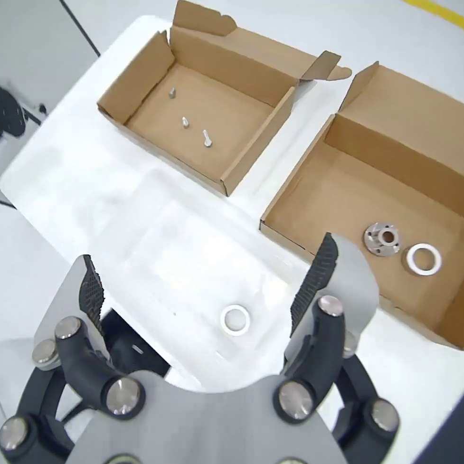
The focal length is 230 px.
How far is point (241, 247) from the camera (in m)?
0.405
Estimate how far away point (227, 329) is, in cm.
37.2
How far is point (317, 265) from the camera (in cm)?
9.9
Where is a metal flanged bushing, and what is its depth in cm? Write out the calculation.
Location: (381, 237)
Edges: (381, 222), (381, 256)
Span in pixels = 256 - 222 = 34 px
Physical span: about 5.5 cm
Distance = focal length * physical span / span in pixels = 230 * 5.5 / 34 = 37.2 cm
